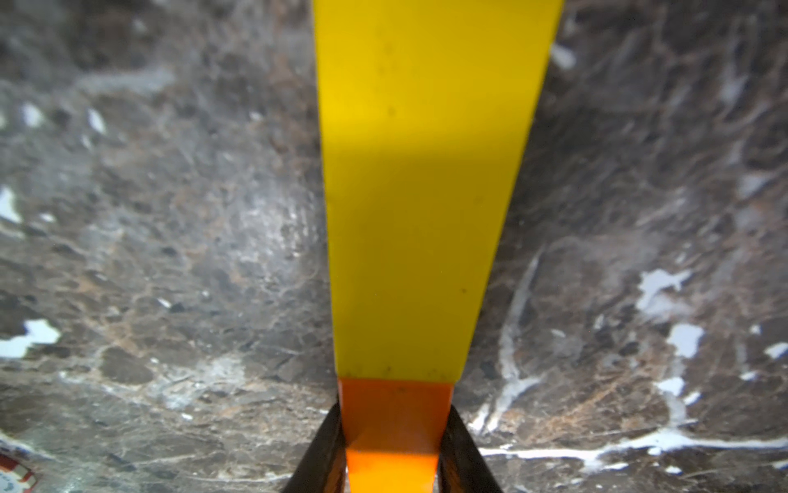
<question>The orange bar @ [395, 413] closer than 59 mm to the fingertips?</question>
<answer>Yes.</answer>
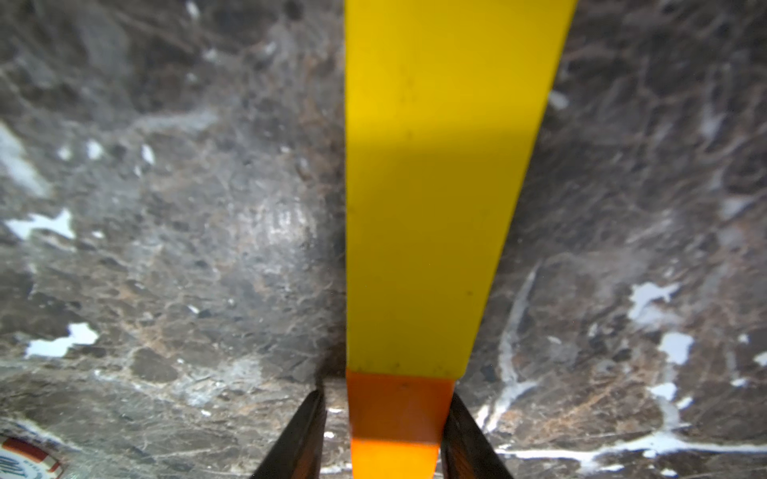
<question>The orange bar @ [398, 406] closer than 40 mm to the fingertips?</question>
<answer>Yes.</answer>
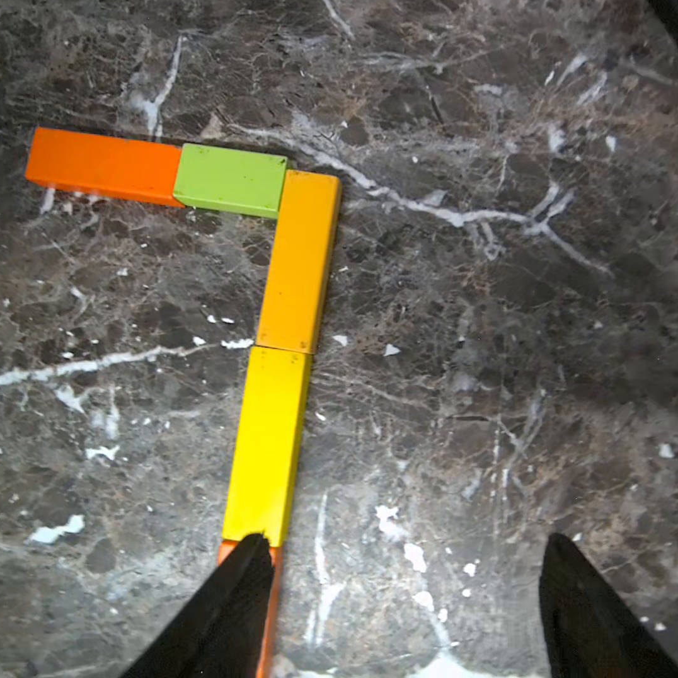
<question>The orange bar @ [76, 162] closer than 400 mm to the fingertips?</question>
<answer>Yes.</answer>
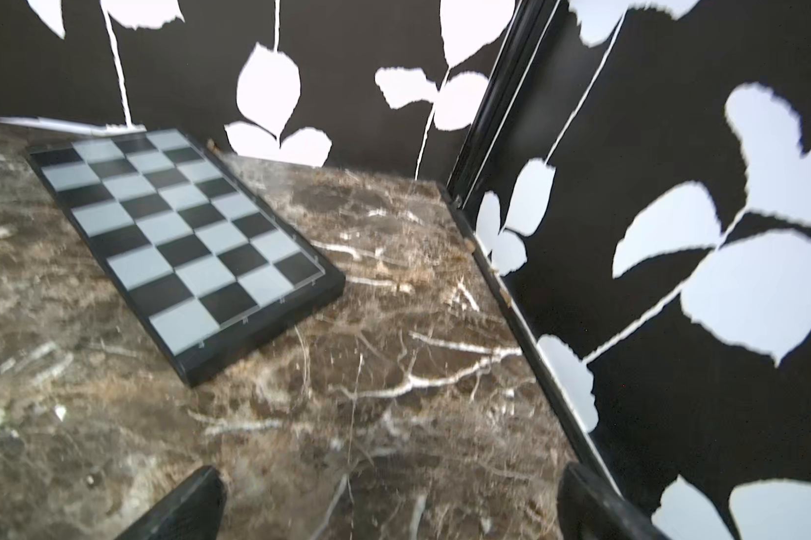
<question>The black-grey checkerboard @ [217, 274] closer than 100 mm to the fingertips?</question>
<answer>No.</answer>
